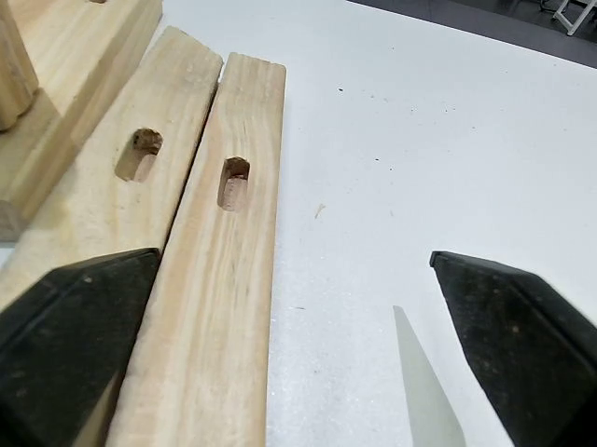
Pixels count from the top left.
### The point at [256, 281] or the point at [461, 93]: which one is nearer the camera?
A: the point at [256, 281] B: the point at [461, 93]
A

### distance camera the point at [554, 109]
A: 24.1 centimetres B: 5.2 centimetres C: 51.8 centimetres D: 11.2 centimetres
A

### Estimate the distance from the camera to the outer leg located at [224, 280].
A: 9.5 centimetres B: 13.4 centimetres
A

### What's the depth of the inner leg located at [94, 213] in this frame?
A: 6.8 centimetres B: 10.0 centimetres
B

